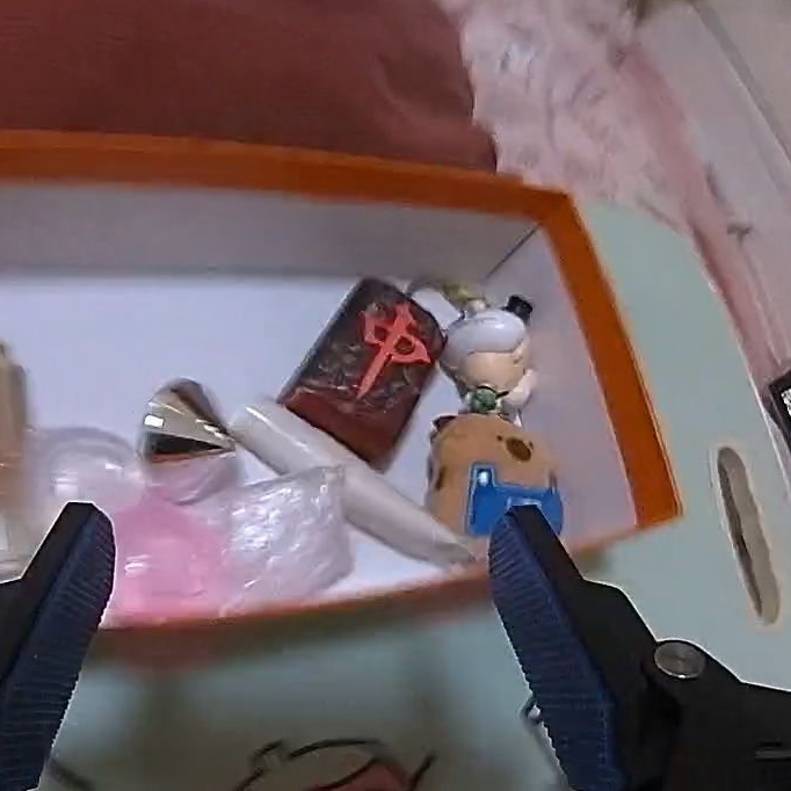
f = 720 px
Q1. If this image were displayed normally, would the silver cone seen at <191, 430> show up on the left or right half?
A1. Left.

Q2. To shift a digital zoom from framing the white tube seen at <357, 487> to framing the small figurine seen at <492, 440>, which horizontal direction must the view pan in the image, right or left?
A2. Right.

Q3. A point further along the ray from the small figurine seen at <492, 440> past the silver cone seen at <191, 430> lies on which side of the silver cone seen at <191, 430>, left or right?
A3. Left.

